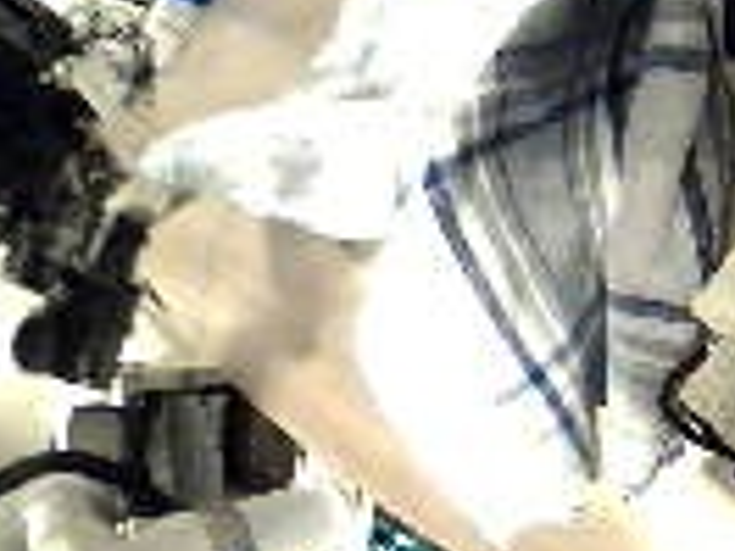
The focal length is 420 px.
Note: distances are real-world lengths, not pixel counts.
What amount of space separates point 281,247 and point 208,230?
0.201m

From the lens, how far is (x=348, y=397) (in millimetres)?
333

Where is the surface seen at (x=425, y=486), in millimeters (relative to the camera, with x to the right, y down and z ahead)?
(32, 141, 263)

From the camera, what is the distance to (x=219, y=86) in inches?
27.75

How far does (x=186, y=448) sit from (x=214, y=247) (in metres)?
1.162

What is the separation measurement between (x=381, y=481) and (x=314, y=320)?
14.8cm

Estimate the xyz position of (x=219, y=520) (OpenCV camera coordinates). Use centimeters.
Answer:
(-15.6, 21.3, 36.8)

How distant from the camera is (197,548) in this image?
1.089 ft

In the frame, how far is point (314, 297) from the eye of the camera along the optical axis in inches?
15.04

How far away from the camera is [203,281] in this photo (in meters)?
0.577

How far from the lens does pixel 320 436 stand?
0.354 meters

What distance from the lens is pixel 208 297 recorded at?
0.556 m

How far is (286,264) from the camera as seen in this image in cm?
42.4

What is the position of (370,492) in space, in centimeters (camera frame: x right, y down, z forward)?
(-0.7, 16.2, 30.2)

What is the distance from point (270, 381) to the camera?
421 millimetres
